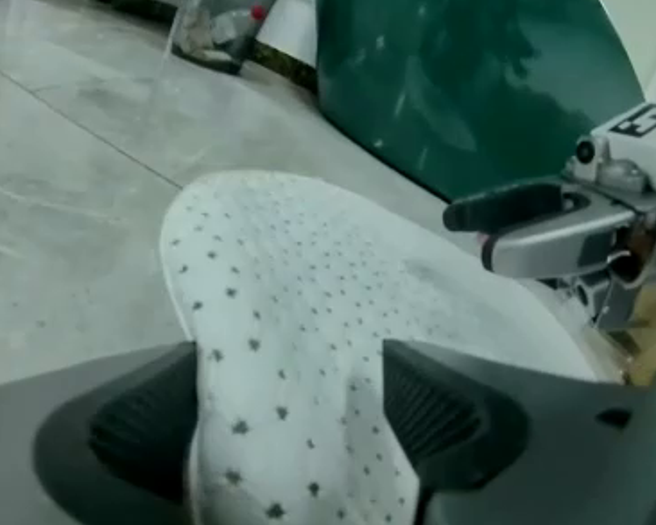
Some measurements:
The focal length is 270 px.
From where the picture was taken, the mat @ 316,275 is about 177 millimetres away.
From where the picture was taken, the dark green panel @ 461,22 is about 340 millimetres away.
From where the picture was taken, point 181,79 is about 338 millimetres away.
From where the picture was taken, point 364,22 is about 393 millimetres away.
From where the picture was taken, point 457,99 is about 442 millimetres away.
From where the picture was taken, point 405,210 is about 394 millimetres away.
